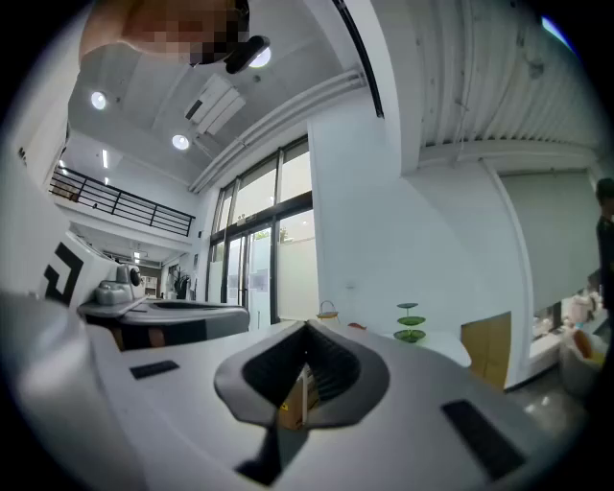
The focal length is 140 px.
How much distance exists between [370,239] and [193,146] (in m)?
5.44

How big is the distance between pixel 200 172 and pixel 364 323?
20.991ft

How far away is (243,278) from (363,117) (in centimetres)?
375.2

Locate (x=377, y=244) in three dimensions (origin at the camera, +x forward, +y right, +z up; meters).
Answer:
(1.439, 0.727, 0.037)

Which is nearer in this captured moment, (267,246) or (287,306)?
(287,306)

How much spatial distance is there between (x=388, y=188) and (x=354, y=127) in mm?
1371

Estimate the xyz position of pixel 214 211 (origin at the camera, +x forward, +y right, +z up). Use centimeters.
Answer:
(405.5, -297.8, 114.6)

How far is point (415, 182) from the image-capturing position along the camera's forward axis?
1346 mm

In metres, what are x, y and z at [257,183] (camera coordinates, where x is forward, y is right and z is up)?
(3.349, -1.273, 1.604)

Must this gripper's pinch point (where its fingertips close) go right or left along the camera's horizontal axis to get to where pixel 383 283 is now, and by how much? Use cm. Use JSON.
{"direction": "right", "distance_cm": 75.4}

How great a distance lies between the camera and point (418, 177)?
133.6cm

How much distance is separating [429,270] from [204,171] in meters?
5.72

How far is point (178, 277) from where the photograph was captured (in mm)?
3165

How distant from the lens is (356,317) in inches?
54.37

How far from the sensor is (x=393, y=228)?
4.552 feet

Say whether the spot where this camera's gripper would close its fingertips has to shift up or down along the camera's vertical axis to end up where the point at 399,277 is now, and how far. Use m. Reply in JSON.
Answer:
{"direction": "down", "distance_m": 0.242}

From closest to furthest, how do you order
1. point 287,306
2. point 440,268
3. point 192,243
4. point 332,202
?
point 440,268
point 332,202
point 287,306
point 192,243

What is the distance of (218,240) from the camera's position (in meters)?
3.60

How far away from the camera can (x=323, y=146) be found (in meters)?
2.12

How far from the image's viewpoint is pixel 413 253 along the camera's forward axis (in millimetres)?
1244

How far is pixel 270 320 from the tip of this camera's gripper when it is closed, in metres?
2.56

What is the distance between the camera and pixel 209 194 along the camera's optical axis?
4.11m

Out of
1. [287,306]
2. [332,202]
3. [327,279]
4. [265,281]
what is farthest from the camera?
[265,281]

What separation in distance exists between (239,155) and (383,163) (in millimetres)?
3766

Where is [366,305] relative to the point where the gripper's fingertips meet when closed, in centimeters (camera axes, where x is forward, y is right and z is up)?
(125.7, 59.4, -53.8)

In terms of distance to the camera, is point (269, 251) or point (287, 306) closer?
point (287, 306)

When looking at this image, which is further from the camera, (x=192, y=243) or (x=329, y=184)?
(x=192, y=243)
